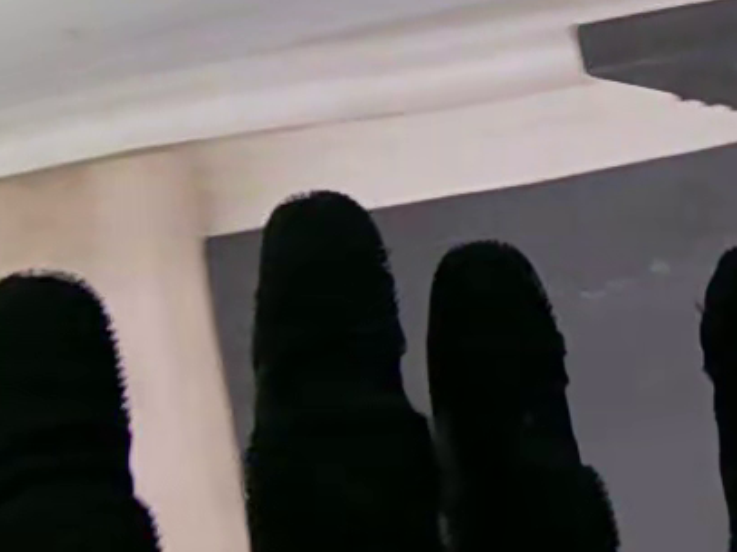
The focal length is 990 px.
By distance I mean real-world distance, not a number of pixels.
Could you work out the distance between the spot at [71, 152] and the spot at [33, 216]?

0.026 metres

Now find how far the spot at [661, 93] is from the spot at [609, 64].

0.024 metres

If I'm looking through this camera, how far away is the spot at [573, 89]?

0.385 metres

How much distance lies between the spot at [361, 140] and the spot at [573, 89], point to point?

0.086 metres

